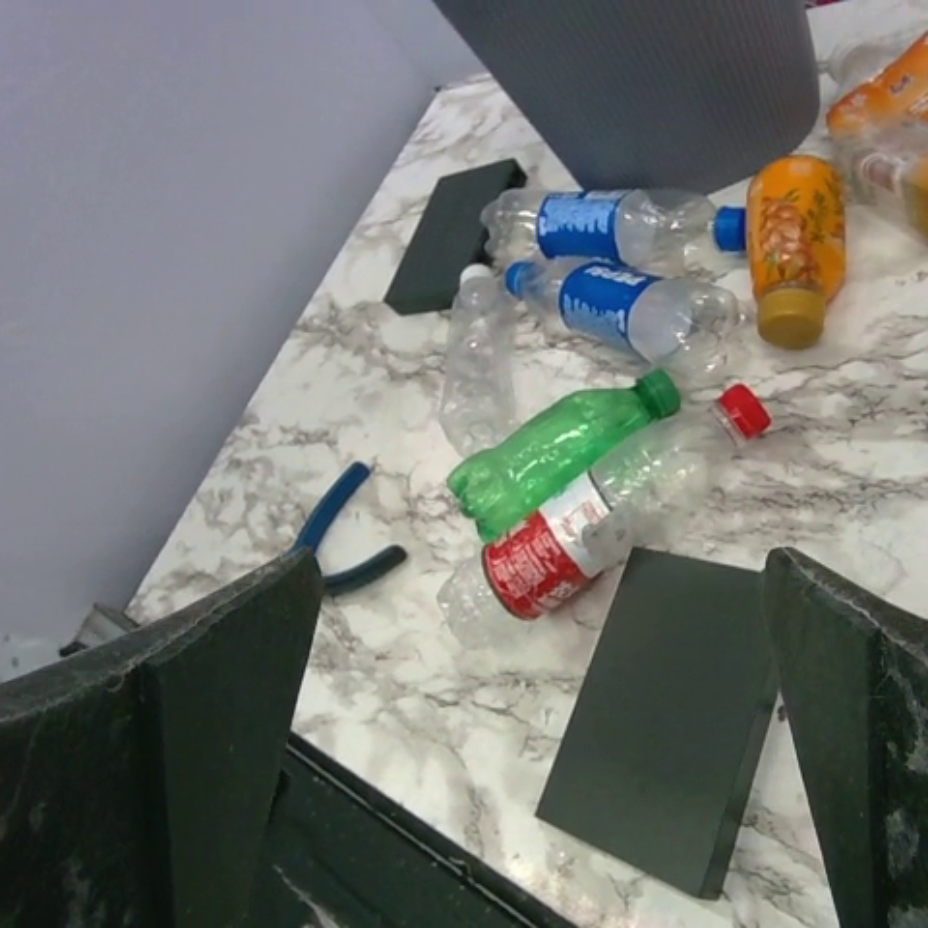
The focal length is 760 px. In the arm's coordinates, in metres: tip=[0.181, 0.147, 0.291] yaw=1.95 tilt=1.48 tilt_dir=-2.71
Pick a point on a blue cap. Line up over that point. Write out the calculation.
Blue cap: pixel (729, 217)
Spot straight below the gripper: (857, 801)
Error right in the image ≈ 0.005 m (measured parallel to the ground, though from here the point appears left of the landing spot)
Error up in the image ≈ 0.363 m
Image right, in the arm's axes = (cos(yaw), sin(yaw)) = (cos(1.95), sin(1.95)) = (-0.370, 0.929)
Image up, in the arm's axes = (-sin(yaw), cos(yaw)) = (-0.929, -0.370)
Move = error right × image right + error up × image up = 0.005 × (-0.370, 0.929) + 0.363 × (-0.929, -0.370) = (-0.339, -0.130) m
New position = tip + move = (0.181, 0.147) + (-0.339, -0.130) = (-0.158, 0.017) m
Length of the move = √((-0.339)² + (-0.130)²) = 0.363 m
Already lined up (within 0.02 m)? 0.363 ≥ 0.02, so no
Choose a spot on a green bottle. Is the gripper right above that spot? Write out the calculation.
Green bottle: pixel (511, 478)
Spot straight below the gripper: (857, 801)
Error right in the image ≈ -0.156 m
Error up in the image ≈ 0.195 m
Image right, in the arm's axes = (cos(yaw), sin(yaw)) = (cos(1.95), sin(1.95)) = (-0.370, 0.929)
Image up, in the arm's axes = (-sin(yaw), cos(yaw)) = (-0.929, -0.370)
Move = error right × image right + error up × image up = -0.156 × (-0.370, 0.929) + 0.195 × (-0.929, -0.370) = (-0.123, -0.217) m
New position = tip + move = (0.181, 0.147) + (-0.123, -0.217) = (0.058, -0.070) m
Length of the move = √((-0.123)² + (-0.217)²) = 0.249 m
Lined up (within 0.02 m)? 0.249 ≥ 0.02, so no
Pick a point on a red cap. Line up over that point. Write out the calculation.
Red cap: pixel (747, 414)
Spot straight below the gripper: (857, 801)
Error right in the image ≈ -0.008 m
Error up in the image ≈ 0.200 m
Image right, in the arm's axes = (cos(yaw), sin(yaw)) = (cos(1.95), sin(1.95)) = (-0.370, 0.929)
Image up, in the arm's axes = (-sin(yaw), cos(yaw)) = (-0.929, -0.370)
Move = error right × image right + error up × image up = -0.008 × (-0.370, 0.929) + 0.200 × (-0.929, -0.370) = (-0.183, -0.081) m
New position = tip + move = (0.181, 0.147) + (-0.183, -0.081) = (-0.002, 0.066) m
Length of the move = √((-0.183)² + (-0.081)²) = 0.200 m
Already lined up (within 0.02 m)? 0.200 ≥ 0.02, so no
